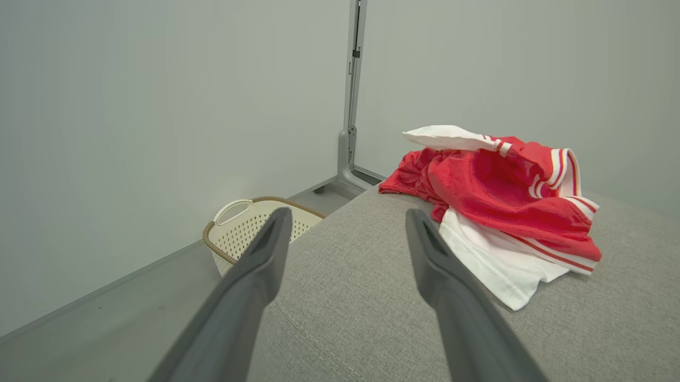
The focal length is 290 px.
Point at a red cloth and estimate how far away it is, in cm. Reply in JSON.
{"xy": [511, 188], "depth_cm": 31.4}
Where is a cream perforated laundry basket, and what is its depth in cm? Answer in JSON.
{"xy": [229, 235], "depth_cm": 72.1}
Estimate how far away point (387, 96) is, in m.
0.960
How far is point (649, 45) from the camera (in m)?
0.541
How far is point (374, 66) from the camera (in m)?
0.951
